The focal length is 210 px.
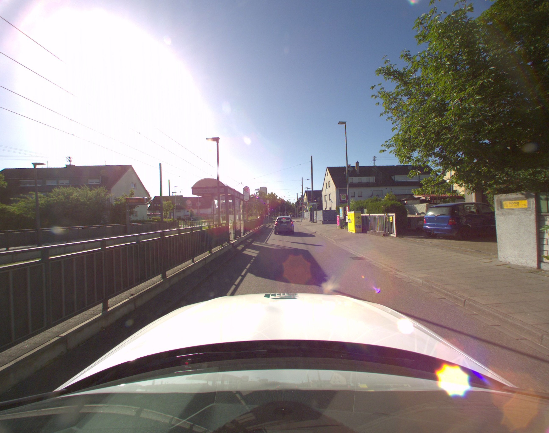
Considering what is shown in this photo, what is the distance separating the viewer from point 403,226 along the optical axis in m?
11.8

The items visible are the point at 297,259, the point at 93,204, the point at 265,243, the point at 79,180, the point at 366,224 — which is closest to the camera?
the point at 297,259

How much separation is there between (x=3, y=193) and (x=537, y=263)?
182ft

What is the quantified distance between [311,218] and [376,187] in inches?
564

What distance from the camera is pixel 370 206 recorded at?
44.5 feet

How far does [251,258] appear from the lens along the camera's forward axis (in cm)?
748

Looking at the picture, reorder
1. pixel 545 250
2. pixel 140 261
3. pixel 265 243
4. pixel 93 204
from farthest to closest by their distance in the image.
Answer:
pixel 93 204 → pixel 265 243 → pixel 545 250 → pixel 140 261

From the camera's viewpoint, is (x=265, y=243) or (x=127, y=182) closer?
(x=265, y=243)

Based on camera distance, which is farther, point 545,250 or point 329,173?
point 329,173

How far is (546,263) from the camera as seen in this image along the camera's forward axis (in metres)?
4.36

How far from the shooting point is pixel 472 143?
492cm

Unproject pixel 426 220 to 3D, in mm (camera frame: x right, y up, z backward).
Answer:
(7054, -262, -9789)

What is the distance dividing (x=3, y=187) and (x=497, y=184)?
5331cm

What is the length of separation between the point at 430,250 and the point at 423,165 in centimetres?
300

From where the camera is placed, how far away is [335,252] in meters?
8.49

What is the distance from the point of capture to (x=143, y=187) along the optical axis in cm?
4285

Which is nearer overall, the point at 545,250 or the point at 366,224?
the point at 545,250

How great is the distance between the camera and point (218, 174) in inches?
351

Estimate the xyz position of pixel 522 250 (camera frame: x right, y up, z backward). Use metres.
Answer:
(5.63, -0.80, -4.74)

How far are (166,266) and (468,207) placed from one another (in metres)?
11.7

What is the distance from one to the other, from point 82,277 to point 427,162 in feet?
31.2

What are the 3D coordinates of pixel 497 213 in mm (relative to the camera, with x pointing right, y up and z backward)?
(5547, 42, -5213)

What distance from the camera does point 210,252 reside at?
708 centimetres
